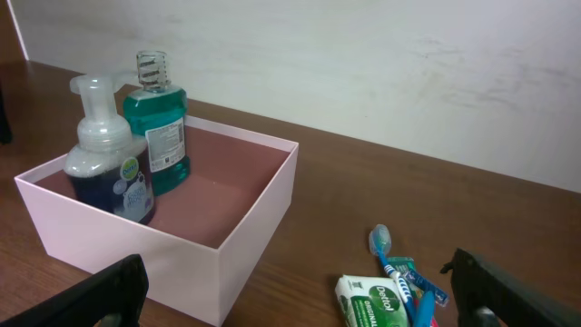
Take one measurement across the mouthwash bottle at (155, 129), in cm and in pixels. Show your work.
True size: about 17.5 cm
Endpoints: (152, 51), (159, 195)
Size in the image = sqrt((159 - 152)^2 + (195 - 51)^2) = 144 px
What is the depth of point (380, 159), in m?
0.55
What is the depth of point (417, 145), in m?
0.58
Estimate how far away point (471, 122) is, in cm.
53.2
